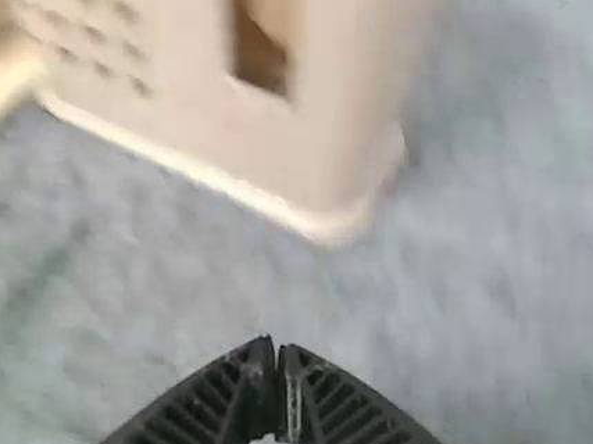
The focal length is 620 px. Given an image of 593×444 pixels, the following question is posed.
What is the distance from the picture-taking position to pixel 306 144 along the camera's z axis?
20.3 centimetres

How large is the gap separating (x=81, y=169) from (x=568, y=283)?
7.15 inches

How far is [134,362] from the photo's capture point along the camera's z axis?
19.7 centimetres

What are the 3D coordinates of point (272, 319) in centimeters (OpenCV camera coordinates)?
(-0.8, 3.2, 20.7)

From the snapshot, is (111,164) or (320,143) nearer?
(320,143)

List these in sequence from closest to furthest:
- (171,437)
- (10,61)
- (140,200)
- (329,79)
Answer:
(171,437)
(329,79)
(140,200)
(10,61)

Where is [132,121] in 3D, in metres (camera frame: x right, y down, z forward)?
(-0.060, -0.037, 0.233)

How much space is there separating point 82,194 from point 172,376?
0.250 ft

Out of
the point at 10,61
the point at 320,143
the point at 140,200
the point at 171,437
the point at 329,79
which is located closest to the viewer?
the point at 171,437

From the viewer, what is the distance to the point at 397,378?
200 millimetres

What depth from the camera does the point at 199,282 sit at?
21.2cm

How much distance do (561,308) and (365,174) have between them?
84 millimetres

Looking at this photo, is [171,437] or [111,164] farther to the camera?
[111,164]

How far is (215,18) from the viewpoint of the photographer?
0.177 m

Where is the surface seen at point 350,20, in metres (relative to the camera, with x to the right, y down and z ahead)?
(0.014, -0.052, 0.162)

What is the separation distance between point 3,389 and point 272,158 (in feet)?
0.357

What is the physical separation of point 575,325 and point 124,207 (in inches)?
6.44

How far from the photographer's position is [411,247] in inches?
8.87

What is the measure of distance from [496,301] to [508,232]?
1.21 inches

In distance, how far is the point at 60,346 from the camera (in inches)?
7.78

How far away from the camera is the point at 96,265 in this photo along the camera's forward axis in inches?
8.39

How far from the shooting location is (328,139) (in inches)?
7.77

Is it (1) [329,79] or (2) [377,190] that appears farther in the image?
(2) [377,190]
